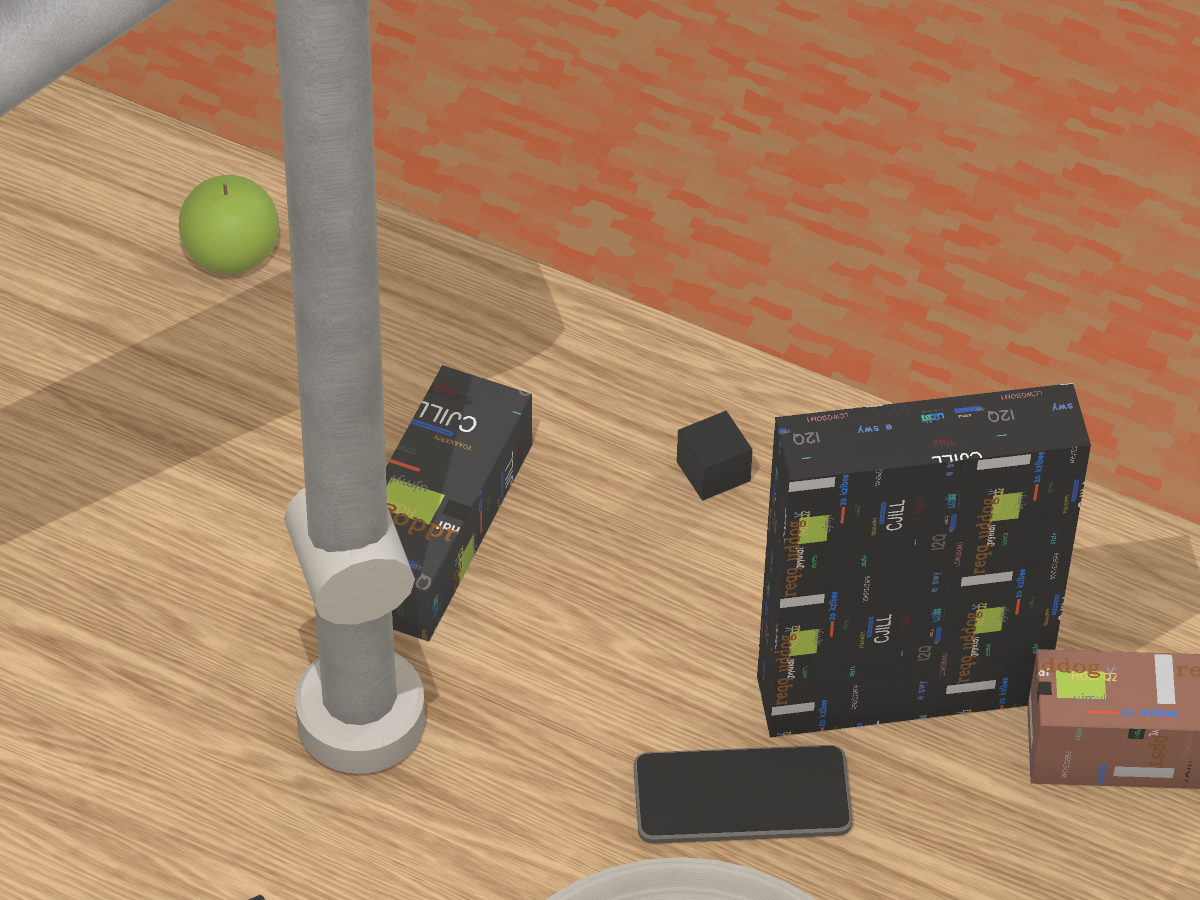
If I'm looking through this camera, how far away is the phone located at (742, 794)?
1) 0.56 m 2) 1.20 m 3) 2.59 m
3) 2.59 m
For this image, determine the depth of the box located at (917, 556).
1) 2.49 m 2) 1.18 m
1) 2.49 m
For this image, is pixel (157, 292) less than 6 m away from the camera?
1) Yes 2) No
1) Yes
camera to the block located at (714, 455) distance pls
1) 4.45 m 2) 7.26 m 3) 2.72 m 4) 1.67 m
3) 2.72 m
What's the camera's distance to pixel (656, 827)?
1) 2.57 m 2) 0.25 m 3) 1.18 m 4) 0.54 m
1) 2.57 m
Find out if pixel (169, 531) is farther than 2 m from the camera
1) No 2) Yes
2) Yes
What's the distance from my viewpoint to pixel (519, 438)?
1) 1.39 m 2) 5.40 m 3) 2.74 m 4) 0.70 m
3) 2.74 m
